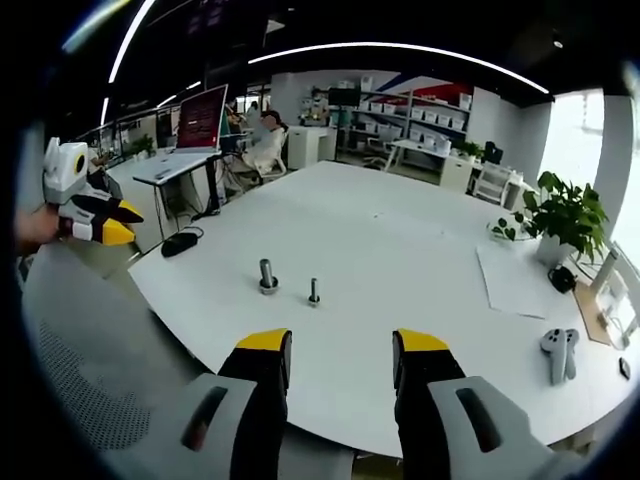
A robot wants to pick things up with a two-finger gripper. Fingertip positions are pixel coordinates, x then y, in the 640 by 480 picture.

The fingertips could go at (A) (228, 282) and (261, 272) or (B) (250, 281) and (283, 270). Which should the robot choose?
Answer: B

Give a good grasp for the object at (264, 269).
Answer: [[254, 271], [279, 279]]

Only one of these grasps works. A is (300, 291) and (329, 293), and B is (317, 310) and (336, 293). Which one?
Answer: A

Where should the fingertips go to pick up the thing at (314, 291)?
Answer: [[307, 284], [322, 301]]

